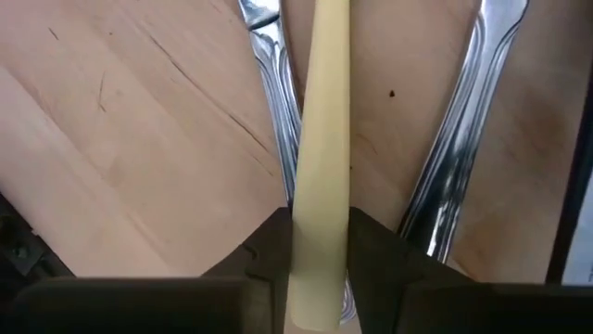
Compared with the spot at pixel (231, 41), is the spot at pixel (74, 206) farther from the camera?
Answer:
Yes
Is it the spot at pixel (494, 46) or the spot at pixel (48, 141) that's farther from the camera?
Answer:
The spot at pixel (48, 141)
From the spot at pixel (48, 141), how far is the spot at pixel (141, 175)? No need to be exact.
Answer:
Around 52mm
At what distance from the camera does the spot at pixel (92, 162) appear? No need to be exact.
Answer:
Around 136mm
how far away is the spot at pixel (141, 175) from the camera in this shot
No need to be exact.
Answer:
Around 130mm
